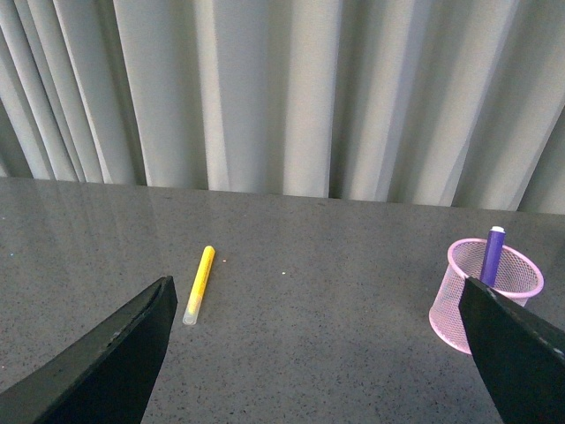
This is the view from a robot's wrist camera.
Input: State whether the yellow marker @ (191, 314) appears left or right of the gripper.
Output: left
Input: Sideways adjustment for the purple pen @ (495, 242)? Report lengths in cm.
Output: 22.0 centimeters right
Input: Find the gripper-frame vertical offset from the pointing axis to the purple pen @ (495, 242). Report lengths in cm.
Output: 14.1 centimeters down
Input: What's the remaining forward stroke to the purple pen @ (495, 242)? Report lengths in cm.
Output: 23.2 centimeters
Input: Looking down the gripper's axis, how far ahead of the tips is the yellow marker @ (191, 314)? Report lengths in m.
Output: 0.221 meters
